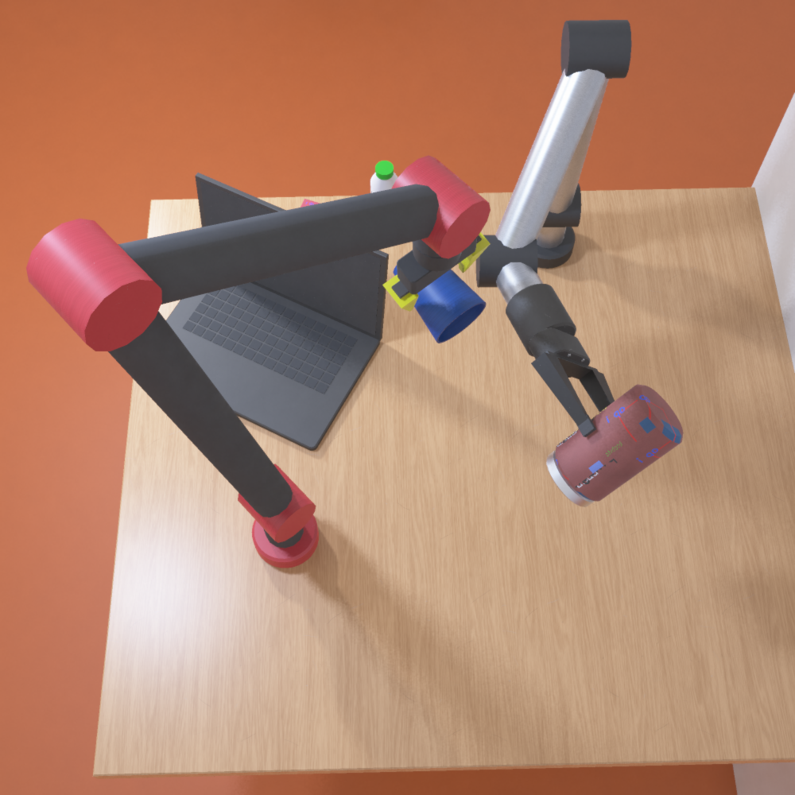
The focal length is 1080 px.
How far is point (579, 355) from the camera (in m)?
1.355
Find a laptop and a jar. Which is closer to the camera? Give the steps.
Laptop: at (284, 331), depth ≈ 174.6 cm
Jar: at (614, 446), depth ≈ 125.6 cm
Depths: 125.6 < 174.6
Closer: jar
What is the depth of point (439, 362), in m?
1.732
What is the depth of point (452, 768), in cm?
145.8
